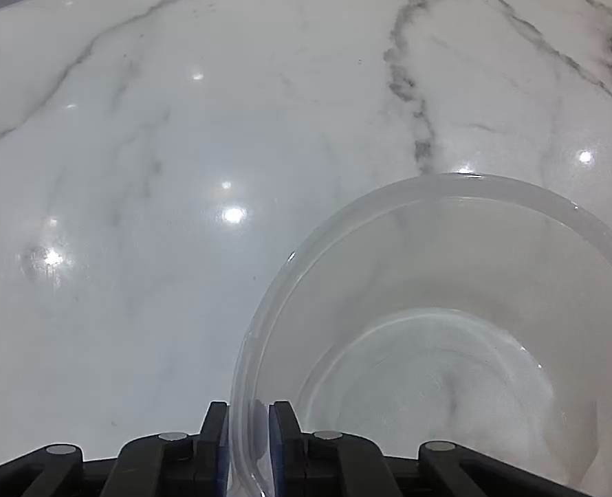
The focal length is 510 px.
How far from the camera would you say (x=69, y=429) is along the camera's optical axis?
19.4 cm

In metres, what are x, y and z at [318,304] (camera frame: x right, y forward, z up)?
(0.005, 0.183, -0.020)

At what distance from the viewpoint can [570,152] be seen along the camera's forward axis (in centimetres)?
29.5

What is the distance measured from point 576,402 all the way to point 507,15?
318 mm

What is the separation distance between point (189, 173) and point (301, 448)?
0.20 m

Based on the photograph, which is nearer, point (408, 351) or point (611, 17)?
point (408, 351)

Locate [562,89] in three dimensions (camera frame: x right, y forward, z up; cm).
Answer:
(18.8, 32.8, 11.8)

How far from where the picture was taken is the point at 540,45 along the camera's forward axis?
1.162 ft

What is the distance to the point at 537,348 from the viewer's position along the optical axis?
0.21 m

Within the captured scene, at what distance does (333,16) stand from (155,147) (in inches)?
6.76

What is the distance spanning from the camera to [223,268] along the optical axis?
23.9 cm

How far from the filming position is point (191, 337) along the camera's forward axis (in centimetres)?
22.0

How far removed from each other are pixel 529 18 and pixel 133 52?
317mm

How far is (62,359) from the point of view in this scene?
21.1 centimetres

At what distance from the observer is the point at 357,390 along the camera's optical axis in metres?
0.21

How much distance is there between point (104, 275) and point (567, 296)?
0.689 ft

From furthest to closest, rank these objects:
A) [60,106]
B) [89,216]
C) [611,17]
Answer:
1. [611,17]
2. [60,106]
3. [89,216]

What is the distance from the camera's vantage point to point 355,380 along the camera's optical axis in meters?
0.21

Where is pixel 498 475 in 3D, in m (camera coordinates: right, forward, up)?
(0.036, 0.082, -0.040)

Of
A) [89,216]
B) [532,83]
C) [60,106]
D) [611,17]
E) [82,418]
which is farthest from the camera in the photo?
[611,17]

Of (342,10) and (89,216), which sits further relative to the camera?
(342,10)

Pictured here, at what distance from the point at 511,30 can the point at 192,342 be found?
13.30 inches
